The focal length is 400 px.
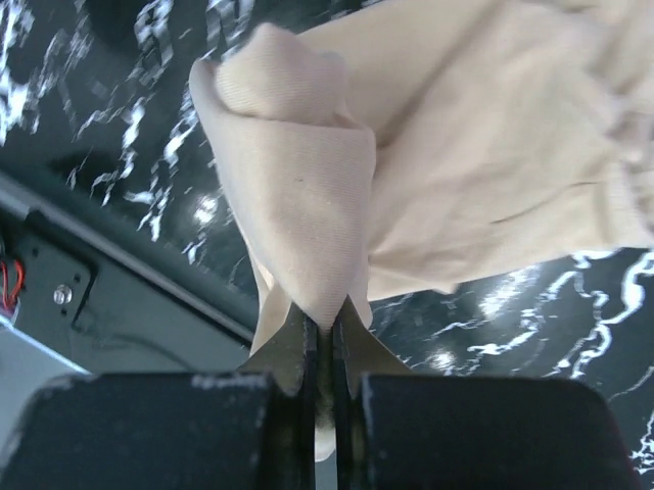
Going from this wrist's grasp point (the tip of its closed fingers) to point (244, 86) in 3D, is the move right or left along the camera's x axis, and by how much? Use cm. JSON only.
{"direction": "left", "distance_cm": 1.9}

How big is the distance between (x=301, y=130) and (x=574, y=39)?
0.202 metres

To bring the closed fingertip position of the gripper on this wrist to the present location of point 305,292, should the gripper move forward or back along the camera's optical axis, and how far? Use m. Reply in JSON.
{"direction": "back", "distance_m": 0.035}

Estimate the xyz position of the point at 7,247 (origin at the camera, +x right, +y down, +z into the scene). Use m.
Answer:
(-0.274, -0.002, 0.335)

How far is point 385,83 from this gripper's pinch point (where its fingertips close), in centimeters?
16.0

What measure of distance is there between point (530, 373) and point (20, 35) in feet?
1.483

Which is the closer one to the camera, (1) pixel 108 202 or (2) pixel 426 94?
(2) pixel 426 94

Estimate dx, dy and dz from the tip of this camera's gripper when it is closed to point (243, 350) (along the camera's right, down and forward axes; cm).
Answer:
(-7.3, 6.8, 19.4)

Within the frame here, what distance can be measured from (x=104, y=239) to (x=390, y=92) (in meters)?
0.255

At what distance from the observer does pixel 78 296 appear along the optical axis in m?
0.341

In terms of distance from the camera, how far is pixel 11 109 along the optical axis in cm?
29.9

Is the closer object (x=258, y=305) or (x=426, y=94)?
(x=426, y=94)

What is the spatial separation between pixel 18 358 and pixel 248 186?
41.0 centimetres

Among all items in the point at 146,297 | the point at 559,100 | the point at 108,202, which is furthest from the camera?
the point at 146,297

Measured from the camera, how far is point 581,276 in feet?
0.925

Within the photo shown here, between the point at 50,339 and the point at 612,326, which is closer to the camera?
the point at 612,326

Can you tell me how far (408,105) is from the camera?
0.248 m

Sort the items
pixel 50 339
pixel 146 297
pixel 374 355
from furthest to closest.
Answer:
1. pixel 50 339
2. pixel 146 297
3. pixel 374 355

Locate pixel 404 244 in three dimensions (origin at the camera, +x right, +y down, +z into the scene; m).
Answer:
(0.051, -0.003, 0.279)

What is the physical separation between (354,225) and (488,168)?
165 millimetres

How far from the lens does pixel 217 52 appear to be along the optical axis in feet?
0.868

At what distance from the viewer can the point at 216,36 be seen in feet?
0.857

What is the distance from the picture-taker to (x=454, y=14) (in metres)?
0.224

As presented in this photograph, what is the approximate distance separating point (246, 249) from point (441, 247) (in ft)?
0.482

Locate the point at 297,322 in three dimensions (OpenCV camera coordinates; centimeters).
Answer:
(-0.9, 2.0, 11.0)

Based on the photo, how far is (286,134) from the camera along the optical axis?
101 mm

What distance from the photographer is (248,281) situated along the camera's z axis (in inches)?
12.64
